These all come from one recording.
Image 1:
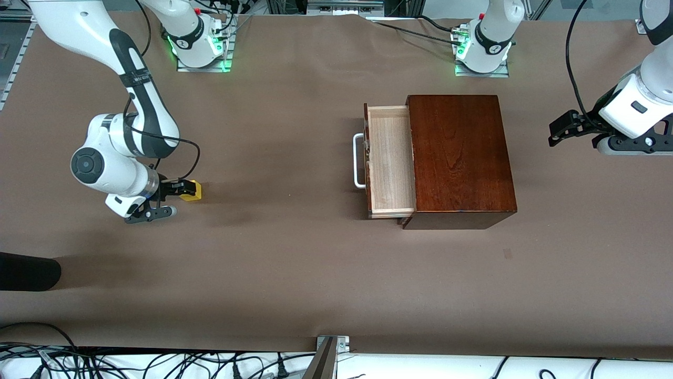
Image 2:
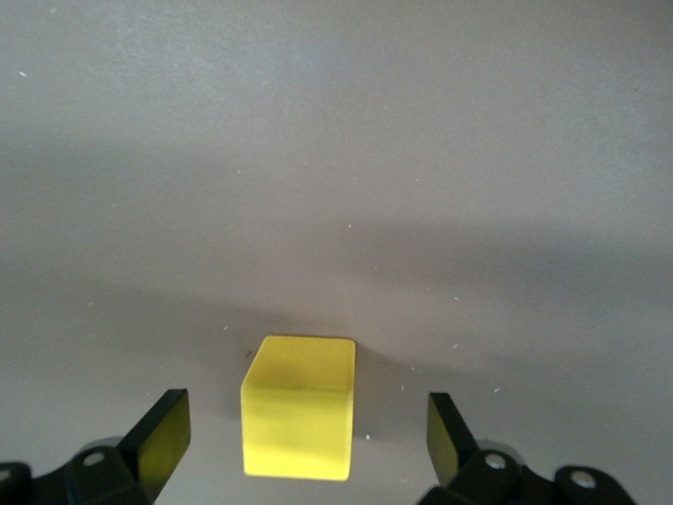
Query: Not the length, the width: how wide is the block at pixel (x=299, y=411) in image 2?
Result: about 49 millimeters
